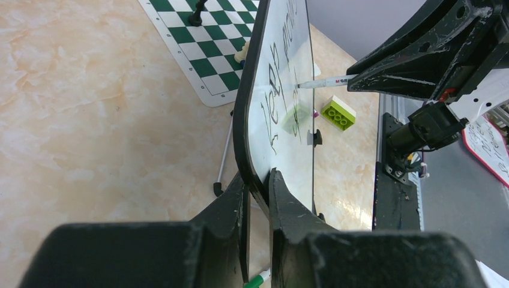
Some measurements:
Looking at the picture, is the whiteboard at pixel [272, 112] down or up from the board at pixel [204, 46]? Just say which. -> Down
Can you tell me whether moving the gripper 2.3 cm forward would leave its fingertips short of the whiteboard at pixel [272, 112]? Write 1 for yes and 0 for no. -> 1
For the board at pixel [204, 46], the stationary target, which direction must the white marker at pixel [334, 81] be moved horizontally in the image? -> Left
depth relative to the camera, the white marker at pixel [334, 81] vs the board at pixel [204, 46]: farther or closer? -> Closer
